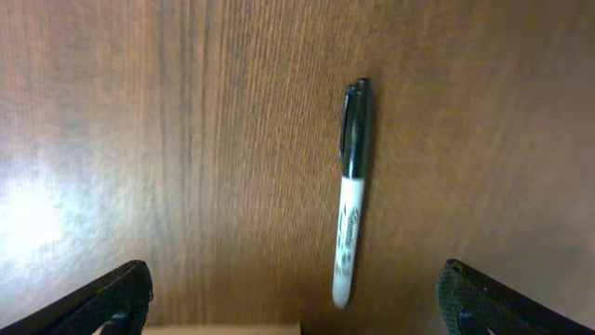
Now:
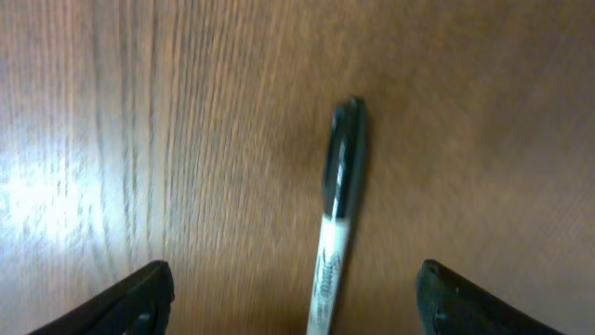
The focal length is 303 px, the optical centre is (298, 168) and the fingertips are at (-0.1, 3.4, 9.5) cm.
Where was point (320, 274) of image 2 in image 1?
[342, 227]
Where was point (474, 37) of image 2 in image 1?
[449, 26]
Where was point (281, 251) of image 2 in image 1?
[308, 210]
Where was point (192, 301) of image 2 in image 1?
[236, 260]
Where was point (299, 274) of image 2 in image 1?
[324, 229]
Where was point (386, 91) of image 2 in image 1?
[385, 73]
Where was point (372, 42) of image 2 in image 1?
[372, 35]
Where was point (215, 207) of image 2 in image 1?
[254, 177]
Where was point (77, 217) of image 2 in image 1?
[143, 192]
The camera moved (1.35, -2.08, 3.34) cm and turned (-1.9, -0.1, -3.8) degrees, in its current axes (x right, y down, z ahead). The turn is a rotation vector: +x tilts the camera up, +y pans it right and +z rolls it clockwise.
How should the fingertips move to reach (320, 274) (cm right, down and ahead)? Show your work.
In image 1: (342, 227)
Lens distortion: small
Corrected for the turn = (342, 227) rotated by (1.9, 0.1, 3.8) degrees = (339, 219)
Parallax in y = 219 - 274 = -55 px
Pixels from centre = 219 - 168 = 51 px
Depth = (focal length * move down - pixels from centre * move ahead) / parallax = (303 * (-2.08) - 51 * 3.34) / (-55) = (-630.24 - 170.34) / (-55) = -800.58 / (-55) = 14.6 cm
Right of the camera = (x - centre x) * depth / focal length = (320 - 298) * 14.6 / 303 = 1.1 cm
Down from the camera = (y - centre y) * depth / focal length = (274 - 168) * 14.6 / 303 = 5.1 cm
From the fingertips = (right, down, depth) - fingertips = (1.1, 5.1, 14.6) - (-0.1, 3.4, 9.5) = (1.2, 1.7, 5.1) cm
Between the fingers? no
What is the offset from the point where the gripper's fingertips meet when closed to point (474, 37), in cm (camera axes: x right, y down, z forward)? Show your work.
In image 1: (449, 26)
Lens distortion: small
Corrected for the turn = (449, 26) rotated by (1.9, 0.1, 3.8) degrees = (462, 24)
Parallax in y = 24 - 37 = -13 px
Pixels from centre = 24 - 168 = -144 px
Depth = (focal length * move down - pixels from centre * move ahead) / parallax = (303 * (-2.08) - (-144) * 3.34) / (-13) = (-630.24 - (-480.96)) / (-13) = -149.28 / (-13) = 11.5 cm
Right of the camera = (x - centre x) * depth / focal length = (474 - 298) * 11.5 / 303 = 6.7 cm
Down from the camera = (y - centre y) * depth / focal length = (37 - 168) * 11.5 / 303 = -5.0 cm
From the fingertips = (right, down, depth) - fingertips = (6.7, -5.0, 11.5) - (-0.1, 3.4, 9.5) = (6.8, -8.4, 2.0) cm
Between the fingers? no
